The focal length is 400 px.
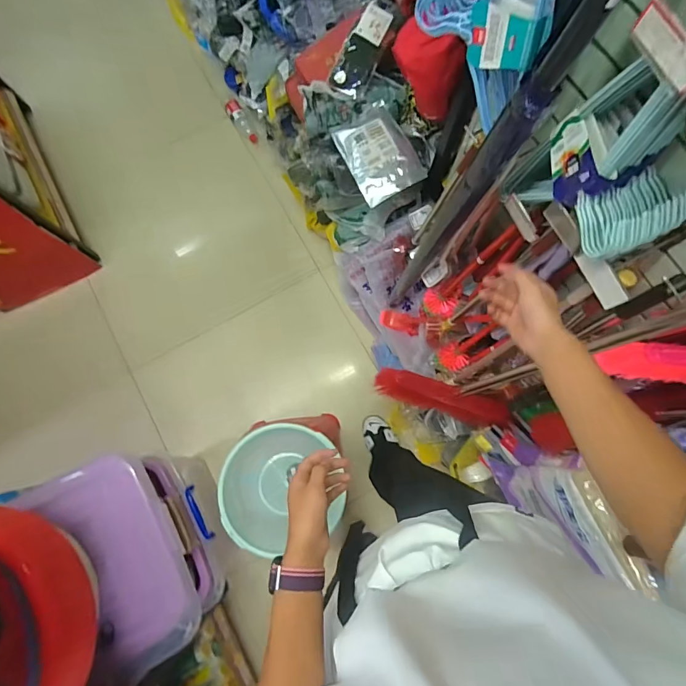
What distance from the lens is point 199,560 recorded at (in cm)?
103.1

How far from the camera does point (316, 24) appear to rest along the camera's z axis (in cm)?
119.2

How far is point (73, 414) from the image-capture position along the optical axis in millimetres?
1520

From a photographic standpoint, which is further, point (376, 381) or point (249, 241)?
point (249, 241)

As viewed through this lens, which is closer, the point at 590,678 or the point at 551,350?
the point at 590,678

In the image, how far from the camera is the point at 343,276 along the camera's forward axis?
1.471m

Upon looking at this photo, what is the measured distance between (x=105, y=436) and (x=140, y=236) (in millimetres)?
837

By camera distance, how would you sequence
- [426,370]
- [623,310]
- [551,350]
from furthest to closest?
[426,370] > [623,310] > [551,350]

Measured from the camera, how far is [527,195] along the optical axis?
2.453ft

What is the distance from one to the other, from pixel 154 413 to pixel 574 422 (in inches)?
56.10

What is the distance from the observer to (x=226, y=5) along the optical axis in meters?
1.327

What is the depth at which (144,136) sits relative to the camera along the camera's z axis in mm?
2229

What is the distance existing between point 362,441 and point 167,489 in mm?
663

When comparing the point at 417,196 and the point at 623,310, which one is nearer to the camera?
the point at 623,310

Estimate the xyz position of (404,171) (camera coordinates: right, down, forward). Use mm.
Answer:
(168, -467, 1098)

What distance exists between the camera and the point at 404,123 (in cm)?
117.9

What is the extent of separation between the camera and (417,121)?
1169mm

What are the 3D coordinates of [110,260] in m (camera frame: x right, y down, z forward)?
(-0.929, -0.330, 1.622)

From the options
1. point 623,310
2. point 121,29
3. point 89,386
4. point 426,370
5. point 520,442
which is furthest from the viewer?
point 121,29

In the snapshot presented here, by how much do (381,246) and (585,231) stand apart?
765 millimetres

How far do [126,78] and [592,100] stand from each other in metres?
2.376

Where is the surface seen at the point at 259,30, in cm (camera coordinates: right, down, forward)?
(-26.4, -98.6, 127.5)

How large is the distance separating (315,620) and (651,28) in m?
0.706
